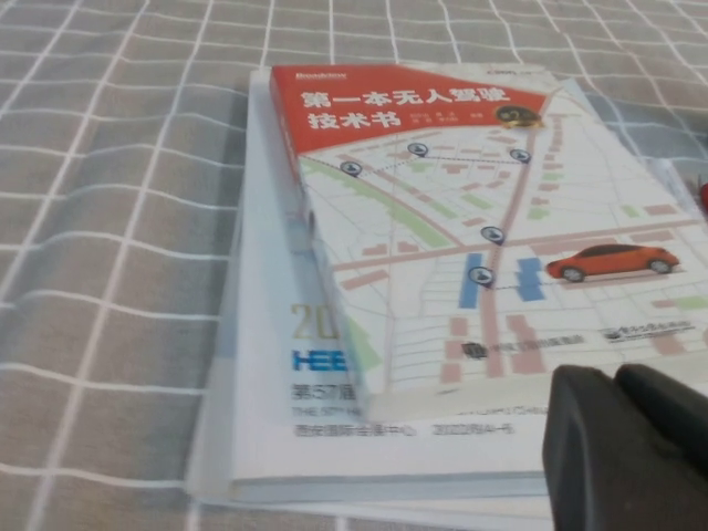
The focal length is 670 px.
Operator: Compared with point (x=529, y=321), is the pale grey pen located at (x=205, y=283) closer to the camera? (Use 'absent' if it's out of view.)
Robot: absent
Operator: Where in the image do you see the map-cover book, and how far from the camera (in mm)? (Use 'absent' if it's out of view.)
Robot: (x=443, y=221), 310 millimeters
